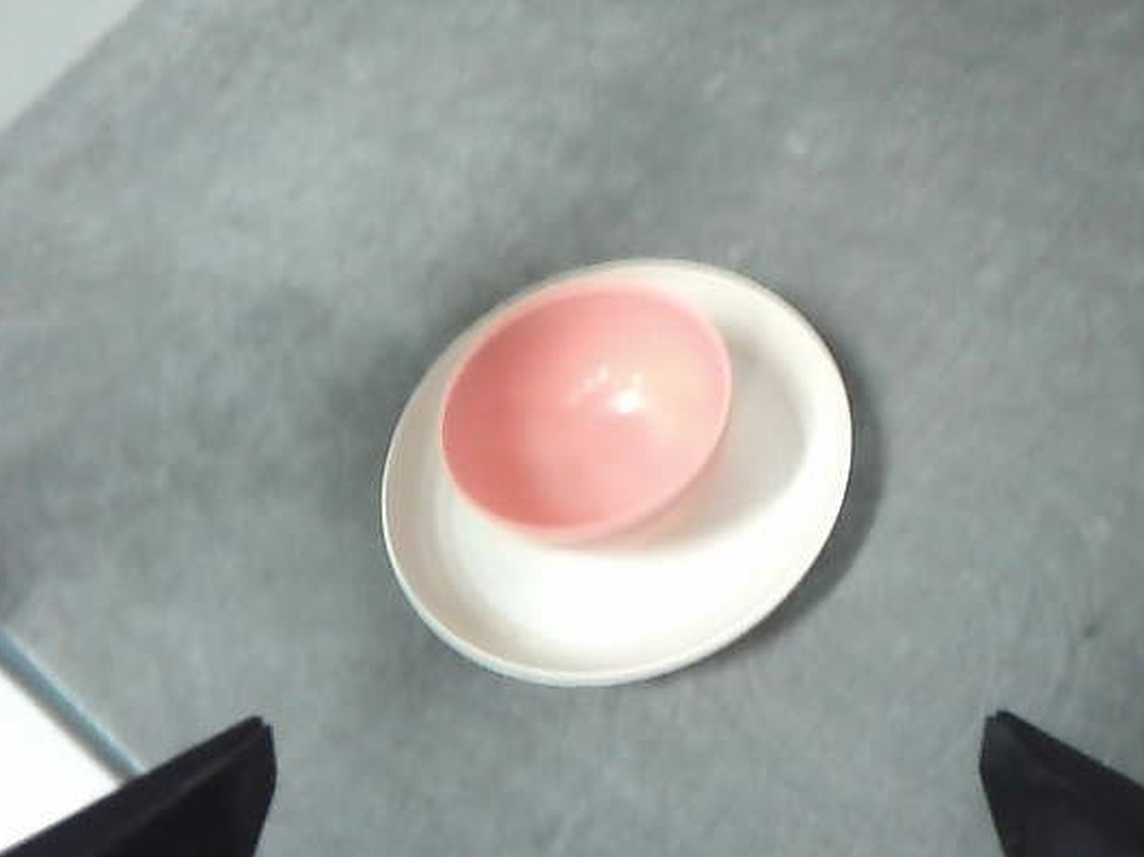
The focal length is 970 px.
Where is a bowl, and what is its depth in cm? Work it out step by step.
Location: (590, 398)
Endpoints: (525, 530), (646, 287)
Size in pixels = sqrt((646 - 525)^2 + (530 - 287)^2) = 271 px
Actual size: about 11.1 cm
Depth = focal length * actual size / size in pixels = 970 * 11.1 / 271 = 39.7 cm
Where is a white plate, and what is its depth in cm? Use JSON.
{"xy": [627, 607], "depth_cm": 39.4}
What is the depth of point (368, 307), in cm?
51.4
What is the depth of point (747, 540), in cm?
39.3
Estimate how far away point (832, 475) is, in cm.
38.7
